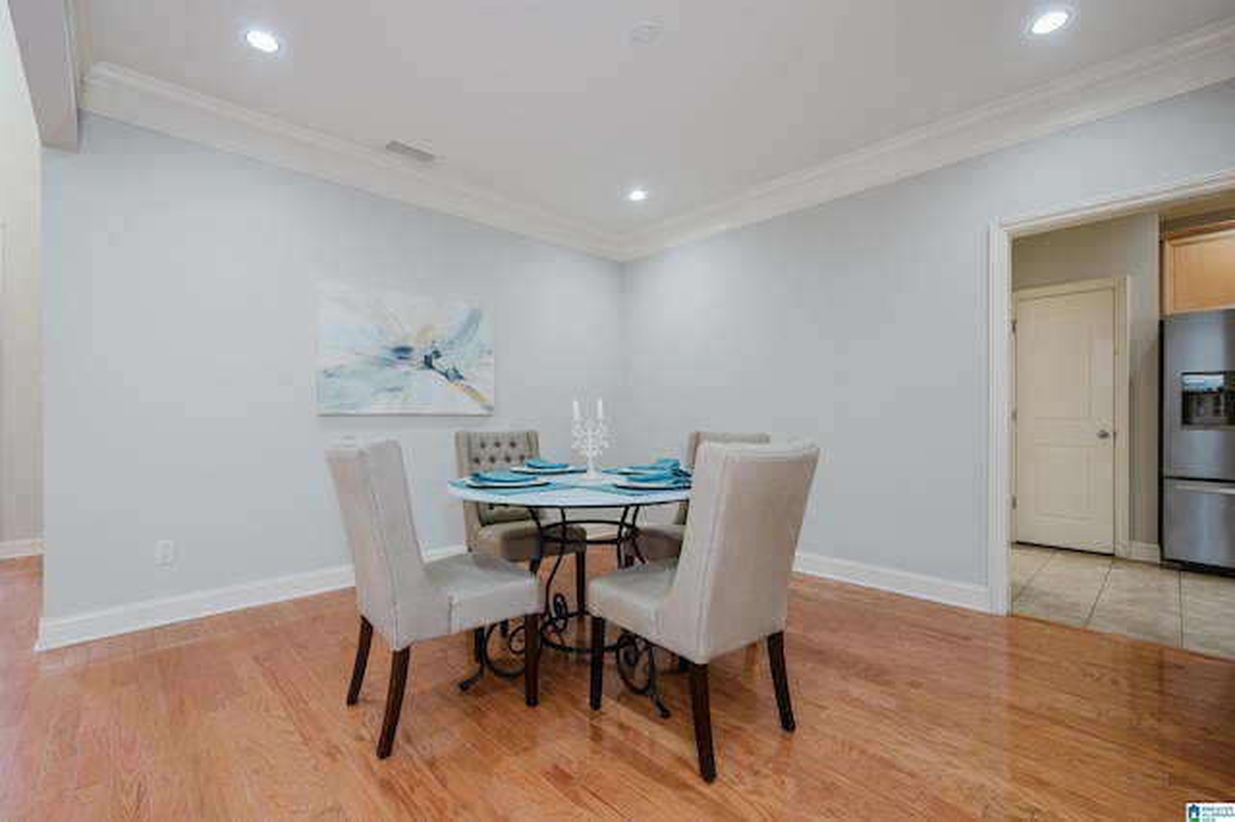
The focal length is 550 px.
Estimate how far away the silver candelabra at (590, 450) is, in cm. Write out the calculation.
Edge pixels: (588, 419), (591, 479)
True size ≈ 28.1 cm
Apparent size = √((591 - 588)² + (479 - 419)²) = 60 px
Distance = focal length · true size / apparent size = 550 · 28.1 / 60 = 257.6 cm
